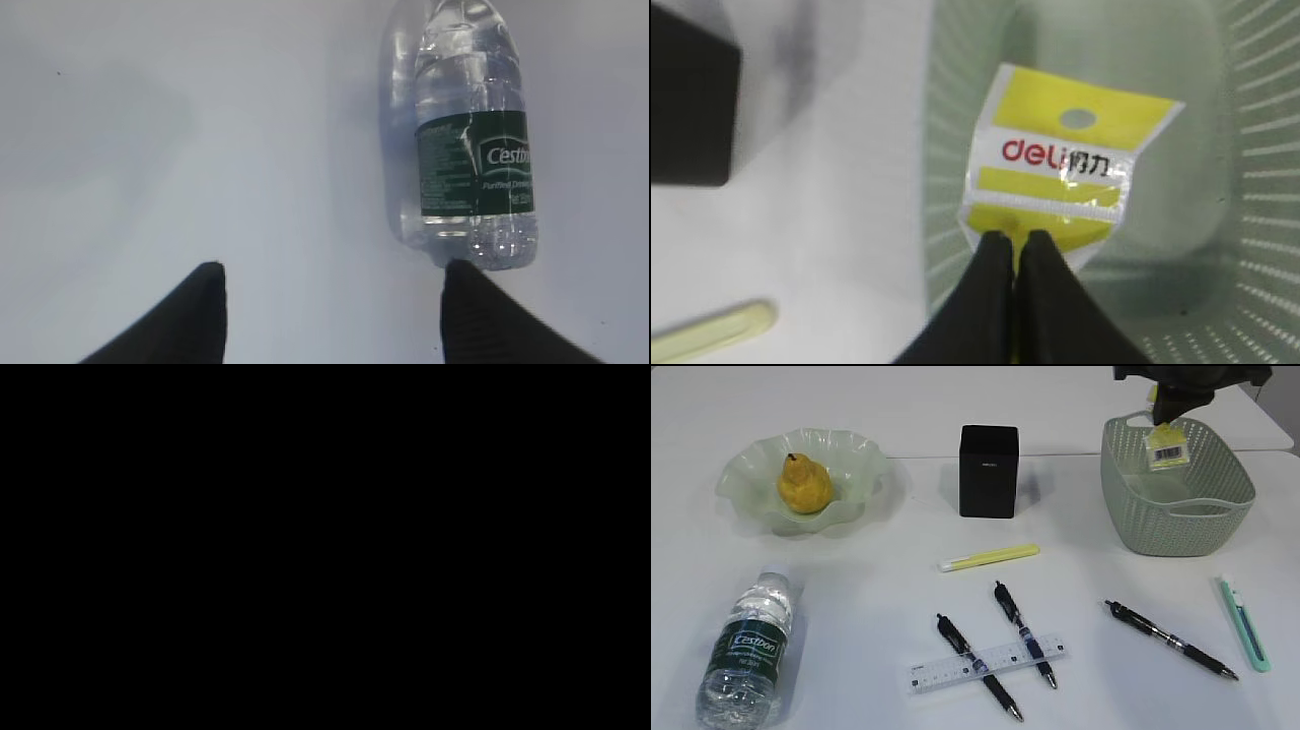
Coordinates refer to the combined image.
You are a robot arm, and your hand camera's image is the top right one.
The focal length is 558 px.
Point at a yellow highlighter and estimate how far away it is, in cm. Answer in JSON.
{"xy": [708, 334], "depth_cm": 27.9}
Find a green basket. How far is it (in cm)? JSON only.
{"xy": [1289, 222], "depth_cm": 23.5}
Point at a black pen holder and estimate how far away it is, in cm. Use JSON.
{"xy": [685, 107], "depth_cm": 25.8}
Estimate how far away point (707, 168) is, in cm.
27.7
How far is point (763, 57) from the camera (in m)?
0.297
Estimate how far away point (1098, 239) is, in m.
0.150
